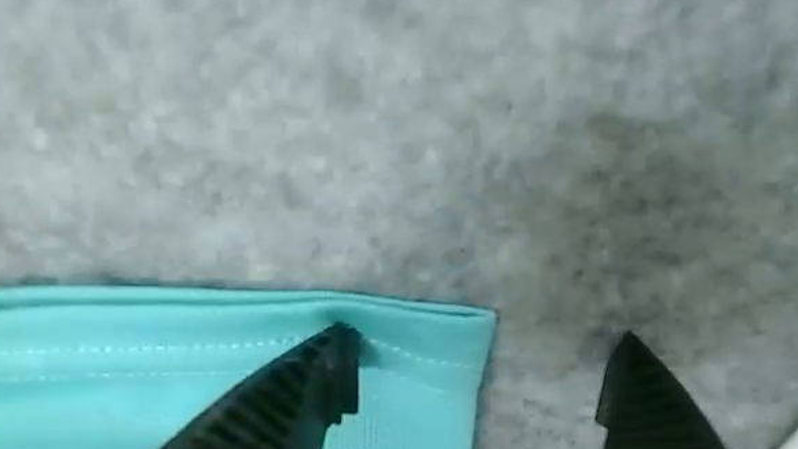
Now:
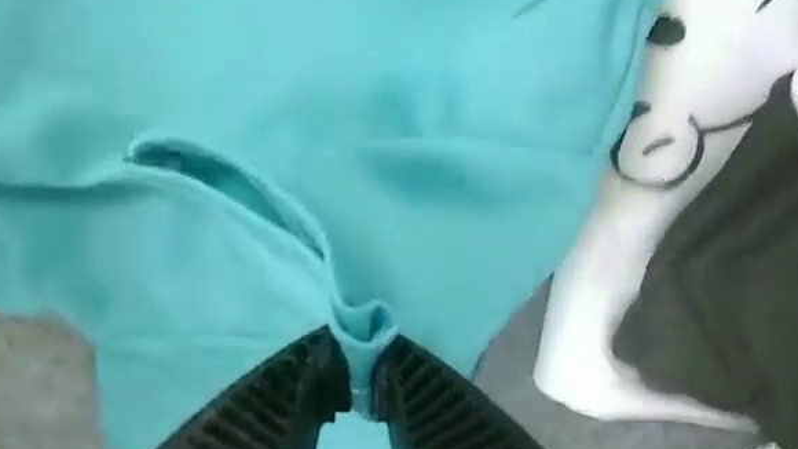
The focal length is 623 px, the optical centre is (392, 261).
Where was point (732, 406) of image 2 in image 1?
out of view
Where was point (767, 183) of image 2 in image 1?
out of view
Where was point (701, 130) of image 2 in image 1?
out of view
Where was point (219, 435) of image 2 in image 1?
on the gripper
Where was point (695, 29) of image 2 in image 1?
out of view
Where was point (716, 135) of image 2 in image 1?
out of view
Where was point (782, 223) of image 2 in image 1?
out of view
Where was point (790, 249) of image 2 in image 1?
out of view
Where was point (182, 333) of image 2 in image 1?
out of view
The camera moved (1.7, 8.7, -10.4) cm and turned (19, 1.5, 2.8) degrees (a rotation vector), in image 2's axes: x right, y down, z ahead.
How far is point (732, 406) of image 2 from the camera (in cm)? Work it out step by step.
Match in image 1: out of view, so can't triangulate
Estimated depth: about 19.6 cm
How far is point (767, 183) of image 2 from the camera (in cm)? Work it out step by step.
Match in image 1: out of view, so can't triangulate
Estimated depth: about 18.5 cm
